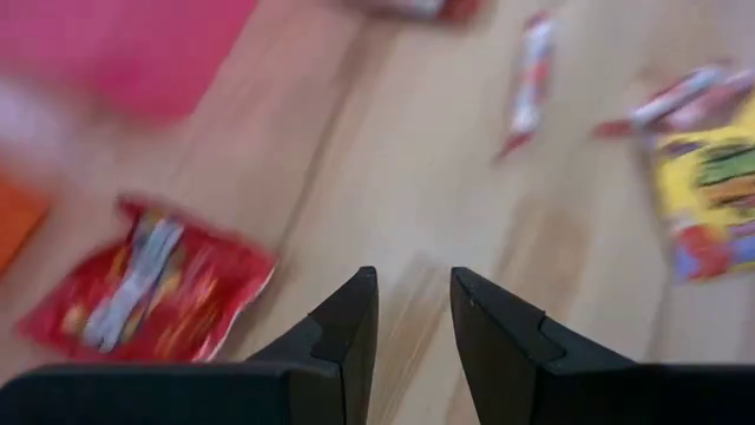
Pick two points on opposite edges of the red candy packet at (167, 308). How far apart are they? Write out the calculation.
True span ≈ 6.8 cm
Endpoints: (92, 254), (219, 346)
Span in pixels = √((219 - 92)² + (346 - 254)²) = 157 px
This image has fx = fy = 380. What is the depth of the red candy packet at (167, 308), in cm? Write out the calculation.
Distance from the camera = focal length · true span / span in pixels = 380 · 6.8 / 157 = 16.5 cm
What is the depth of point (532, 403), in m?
0.06
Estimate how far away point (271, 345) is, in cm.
6.4
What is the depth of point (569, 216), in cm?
19.7
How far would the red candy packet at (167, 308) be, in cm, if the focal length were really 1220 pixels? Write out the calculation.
Distance from the camera = focal length · true span / span in pixels = 1220 · 6.8 / 157 = 52.8 cm
